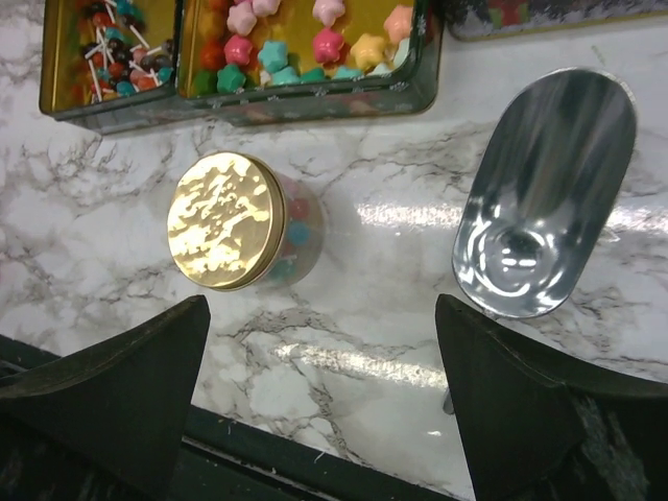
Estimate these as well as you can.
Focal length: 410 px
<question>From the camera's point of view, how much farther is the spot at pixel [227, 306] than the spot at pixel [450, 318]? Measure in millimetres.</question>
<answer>191</answer>
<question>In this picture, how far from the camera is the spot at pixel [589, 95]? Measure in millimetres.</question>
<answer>163</answer>
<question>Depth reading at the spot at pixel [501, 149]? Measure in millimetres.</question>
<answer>183</answer>
